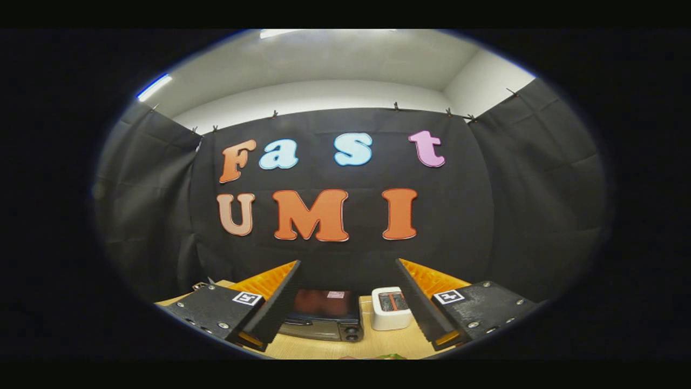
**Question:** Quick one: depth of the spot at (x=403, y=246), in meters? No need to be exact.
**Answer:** 0.79m.

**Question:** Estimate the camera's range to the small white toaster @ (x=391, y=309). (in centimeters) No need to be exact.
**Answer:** 43cm.

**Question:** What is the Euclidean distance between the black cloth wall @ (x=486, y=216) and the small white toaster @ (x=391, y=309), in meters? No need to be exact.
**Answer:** 0.82m.

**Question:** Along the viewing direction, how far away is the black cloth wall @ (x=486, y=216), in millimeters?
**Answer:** 812mm.

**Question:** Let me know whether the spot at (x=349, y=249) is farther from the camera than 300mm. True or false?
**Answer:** True.

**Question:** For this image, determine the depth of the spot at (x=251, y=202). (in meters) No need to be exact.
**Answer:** 0.85m.

